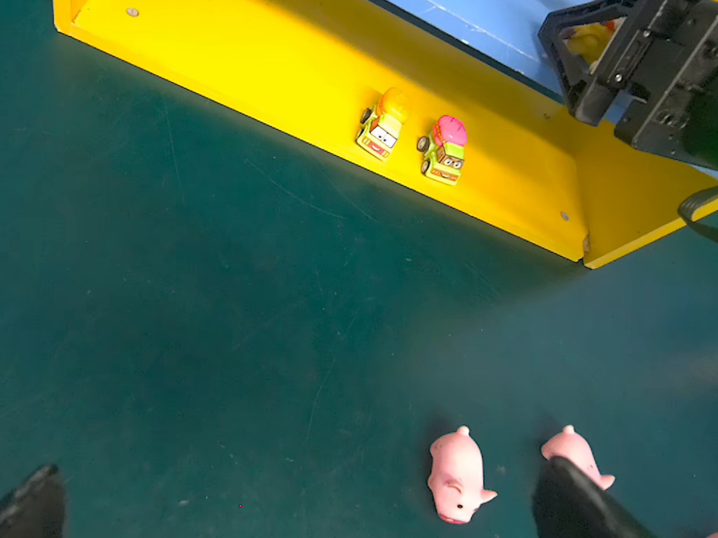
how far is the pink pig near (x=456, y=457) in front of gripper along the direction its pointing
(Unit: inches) 4.9 in in the pointing direction.
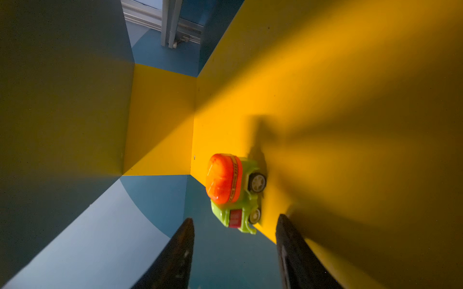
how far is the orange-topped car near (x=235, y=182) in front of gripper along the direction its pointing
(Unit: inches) 0.6 in in the pointing direction.
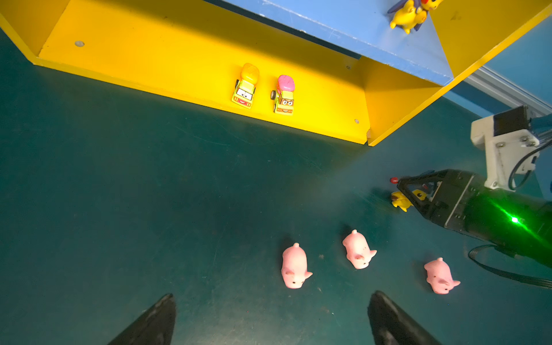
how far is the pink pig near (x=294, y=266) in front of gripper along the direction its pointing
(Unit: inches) 4.0 in in the pointing direction.
